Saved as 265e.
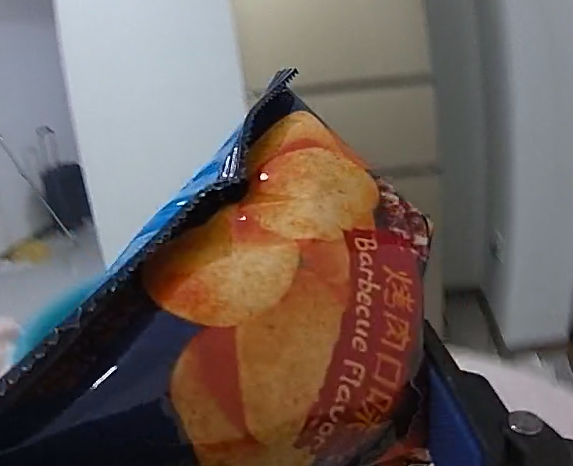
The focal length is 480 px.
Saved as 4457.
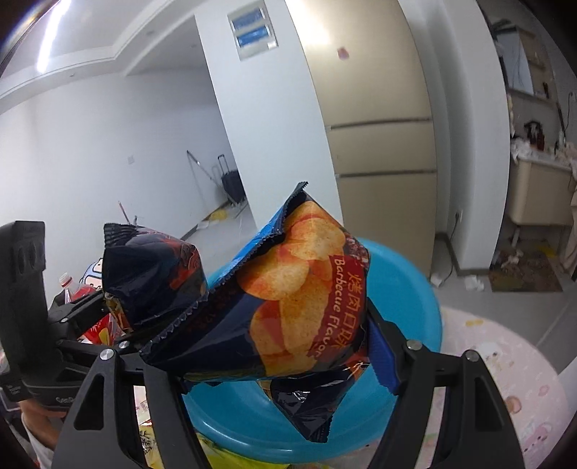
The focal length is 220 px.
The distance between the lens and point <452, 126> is 965 mm.
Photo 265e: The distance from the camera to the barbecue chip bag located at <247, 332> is 80 mm.
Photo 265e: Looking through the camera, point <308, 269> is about 86 mm away.
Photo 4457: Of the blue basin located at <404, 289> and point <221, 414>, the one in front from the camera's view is point <221, 414>.
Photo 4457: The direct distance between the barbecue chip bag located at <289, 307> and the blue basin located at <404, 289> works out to 229 mm.
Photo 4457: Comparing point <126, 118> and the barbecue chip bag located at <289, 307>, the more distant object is point <126, 118>.
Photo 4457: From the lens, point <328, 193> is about 1683 mm away.
